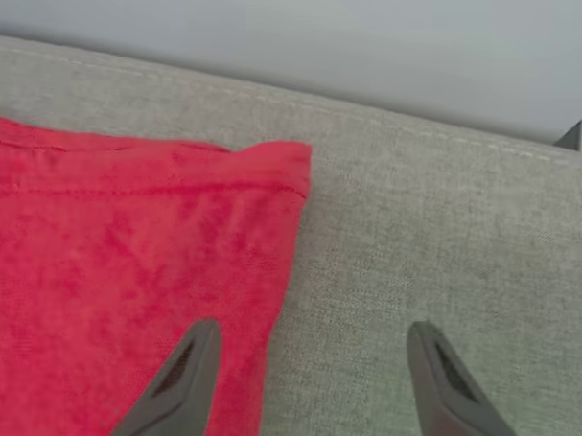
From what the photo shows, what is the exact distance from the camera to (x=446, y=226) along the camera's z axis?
6.27 inches

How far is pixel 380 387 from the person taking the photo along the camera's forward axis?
0.441 ft

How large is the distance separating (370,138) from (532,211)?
0.207ft

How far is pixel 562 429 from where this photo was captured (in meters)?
0.127

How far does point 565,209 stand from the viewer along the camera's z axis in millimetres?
163

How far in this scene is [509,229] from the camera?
15.9cm

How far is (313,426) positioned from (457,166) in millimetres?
105

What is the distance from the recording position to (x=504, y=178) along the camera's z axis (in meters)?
0.170

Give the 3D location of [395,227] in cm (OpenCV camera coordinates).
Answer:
(3.5, 0.3, 16.0)

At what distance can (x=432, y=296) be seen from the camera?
147 millimetres

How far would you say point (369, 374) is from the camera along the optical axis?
5.36 inches

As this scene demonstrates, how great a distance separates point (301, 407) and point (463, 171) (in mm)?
101

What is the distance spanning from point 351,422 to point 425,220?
71 mm

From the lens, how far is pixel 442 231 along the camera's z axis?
159 millimetres

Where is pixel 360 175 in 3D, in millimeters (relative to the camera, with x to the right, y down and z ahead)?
(25, -15, 172)

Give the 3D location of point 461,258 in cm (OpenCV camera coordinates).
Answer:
(5.6, 1.3, 15.3)
